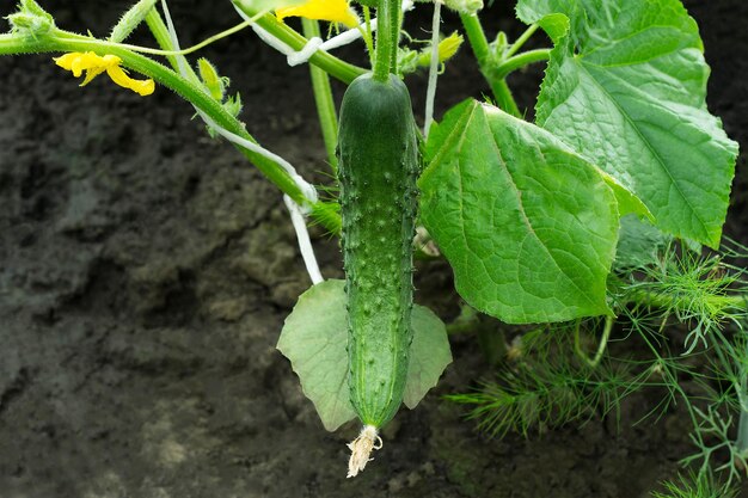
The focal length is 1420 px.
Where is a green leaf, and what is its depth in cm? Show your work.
Location: (519, 217)
Opposite edges: (447, 115), (588, 315)
Size in the image = sqrt((588 - 447)^2 + (315 - 115)^2) = 245 px
True size: about 9.1 cm
Distance = focal length * true size / size in the image = 1420 * 9.1 / 245 = 52.7 cm
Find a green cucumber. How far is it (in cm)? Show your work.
Location: (378, 239)
Opposite edges: (371, 74), (374, 432)
Size in the image = sqrt((374 - 371)^2 + (432 - 74)^2) = 358 px
True size: about 13.0 cm
Distance = focal length * true size / size in the image = 1420 * 13.0 / 358 = 51.6 cm
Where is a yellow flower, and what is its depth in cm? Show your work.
Location: (102, 67)
Opposite edges: (56, 57), (154, 87)
Size in the image = sqrt((154 - 56)^2 + (87 - 57)^2) = 102 px
True size: about 3.5 cm
Distance = focal length * true size / size in the image = 1420 * 3.5 / 102 = 48.7 cm
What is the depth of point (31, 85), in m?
0.73
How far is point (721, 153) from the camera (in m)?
0.55
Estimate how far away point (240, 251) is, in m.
0.70
